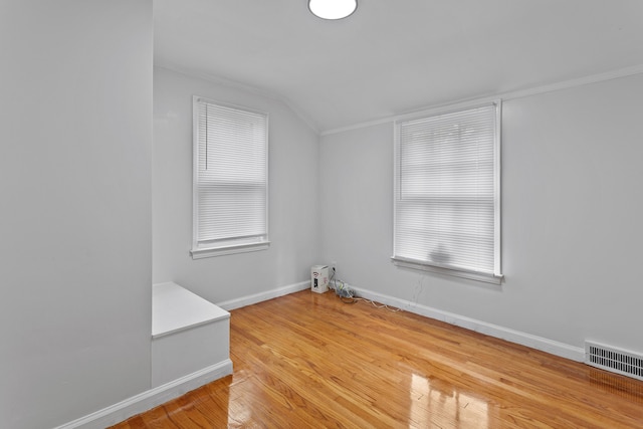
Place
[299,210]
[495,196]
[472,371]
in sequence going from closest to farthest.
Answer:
[472,371] → [495,196] → [299,210]

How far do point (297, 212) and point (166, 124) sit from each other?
1934 millimetres

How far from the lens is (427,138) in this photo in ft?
11.3

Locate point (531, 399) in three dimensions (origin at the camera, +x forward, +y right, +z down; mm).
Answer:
(2041, 1366, 1200)

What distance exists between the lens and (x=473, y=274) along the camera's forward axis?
3.11m

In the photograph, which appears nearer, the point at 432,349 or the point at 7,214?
the point at 7,214

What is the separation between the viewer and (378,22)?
2.34m

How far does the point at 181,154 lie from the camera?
323cm

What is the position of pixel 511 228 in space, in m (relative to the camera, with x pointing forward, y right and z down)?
(2.89, 1.75, 0.13)

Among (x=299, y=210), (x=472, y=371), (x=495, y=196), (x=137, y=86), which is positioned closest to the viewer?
(x=137, y=86)

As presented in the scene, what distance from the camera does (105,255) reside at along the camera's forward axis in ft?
5.86

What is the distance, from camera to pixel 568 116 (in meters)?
2.57

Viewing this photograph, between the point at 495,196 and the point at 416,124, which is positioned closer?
the point at 495,196

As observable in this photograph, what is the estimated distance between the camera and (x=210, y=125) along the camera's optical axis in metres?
3.41

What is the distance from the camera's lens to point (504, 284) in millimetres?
2930

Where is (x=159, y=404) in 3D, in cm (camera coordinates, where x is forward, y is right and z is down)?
(198, -102, 120)

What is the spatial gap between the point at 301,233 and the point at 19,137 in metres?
3.18

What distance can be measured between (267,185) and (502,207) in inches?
102

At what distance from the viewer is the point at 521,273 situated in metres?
2.84

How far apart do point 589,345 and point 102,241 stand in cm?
353

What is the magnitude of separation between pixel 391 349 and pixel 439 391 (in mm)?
626

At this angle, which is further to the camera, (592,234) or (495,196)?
(495,196)

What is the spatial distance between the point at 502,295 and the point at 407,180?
59.8 inches
